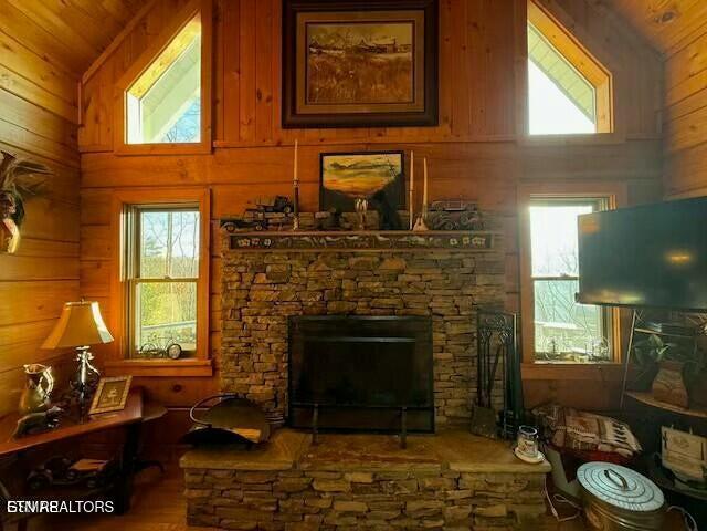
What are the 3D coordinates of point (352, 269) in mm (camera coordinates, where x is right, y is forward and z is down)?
(-4, 2246, 29)

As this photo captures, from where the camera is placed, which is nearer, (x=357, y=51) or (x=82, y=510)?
(x=82, y=510)

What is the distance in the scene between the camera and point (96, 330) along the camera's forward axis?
2.06m

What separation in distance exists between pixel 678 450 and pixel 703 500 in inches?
9.4

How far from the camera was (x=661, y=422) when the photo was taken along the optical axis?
6.66ft

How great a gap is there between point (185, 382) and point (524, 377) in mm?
2617

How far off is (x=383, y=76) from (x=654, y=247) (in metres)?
2.20

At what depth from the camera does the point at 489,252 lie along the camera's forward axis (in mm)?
2217

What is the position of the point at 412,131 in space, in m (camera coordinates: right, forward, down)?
(0.47, 2.40, -1.06)

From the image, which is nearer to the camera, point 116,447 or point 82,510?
point 82,510

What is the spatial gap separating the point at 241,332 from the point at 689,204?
2975 mm

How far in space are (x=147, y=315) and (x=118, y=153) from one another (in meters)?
1.33

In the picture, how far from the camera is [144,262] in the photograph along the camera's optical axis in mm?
2525

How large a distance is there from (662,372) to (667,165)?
4.99ft

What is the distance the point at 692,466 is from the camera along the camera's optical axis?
5.79 ft

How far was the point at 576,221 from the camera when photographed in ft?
7.77

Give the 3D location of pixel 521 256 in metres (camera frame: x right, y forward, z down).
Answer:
(1.30, 2.34, -0.07)

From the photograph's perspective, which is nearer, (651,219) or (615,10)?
(651,219)

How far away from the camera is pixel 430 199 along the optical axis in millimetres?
2363

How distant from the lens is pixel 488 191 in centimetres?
236

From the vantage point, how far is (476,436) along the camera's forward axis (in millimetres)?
2021
